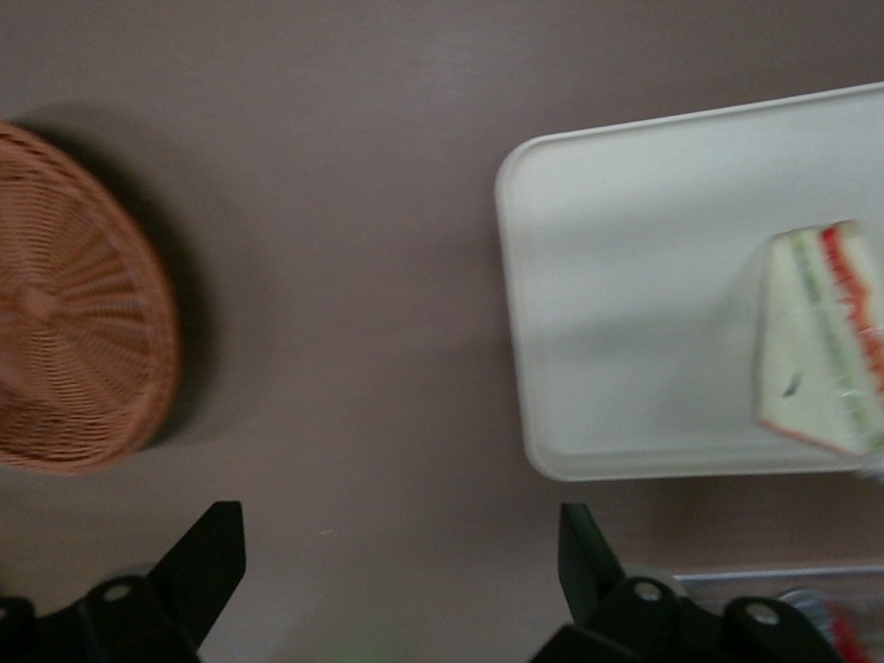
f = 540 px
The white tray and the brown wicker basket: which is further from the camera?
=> My answer is the brown wicker basket.
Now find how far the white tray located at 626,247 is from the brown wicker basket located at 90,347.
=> The distance is about 44.8 centimetres.
